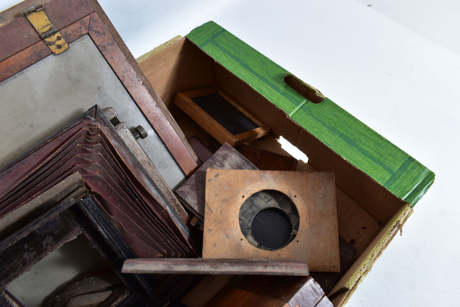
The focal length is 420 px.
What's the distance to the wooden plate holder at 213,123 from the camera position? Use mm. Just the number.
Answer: 727
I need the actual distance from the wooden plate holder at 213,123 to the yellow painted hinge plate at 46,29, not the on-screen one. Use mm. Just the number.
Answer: 308
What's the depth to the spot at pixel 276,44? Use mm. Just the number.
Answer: 969
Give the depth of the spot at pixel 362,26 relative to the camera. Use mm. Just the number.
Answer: 972
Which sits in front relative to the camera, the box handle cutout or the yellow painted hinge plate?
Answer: yellow painted hinge plate
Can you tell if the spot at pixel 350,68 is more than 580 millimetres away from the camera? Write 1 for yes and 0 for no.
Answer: 1
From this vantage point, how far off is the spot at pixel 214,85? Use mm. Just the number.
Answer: 825
